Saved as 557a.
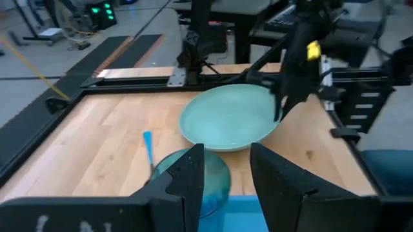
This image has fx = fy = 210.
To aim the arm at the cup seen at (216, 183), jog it 1 mm to the left and 92 mm down.
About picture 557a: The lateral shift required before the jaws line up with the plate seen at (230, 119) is 45 mm to the right.
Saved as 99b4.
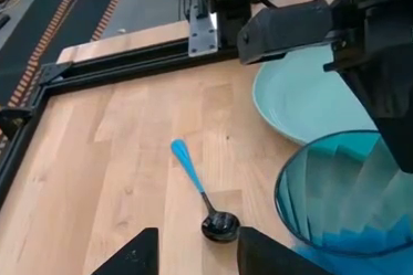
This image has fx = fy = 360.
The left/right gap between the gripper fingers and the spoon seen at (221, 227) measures 50 mm to the right.
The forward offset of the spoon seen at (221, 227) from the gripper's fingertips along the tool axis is 251 mm.
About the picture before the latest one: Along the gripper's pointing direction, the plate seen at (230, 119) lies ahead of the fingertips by 409 mm.
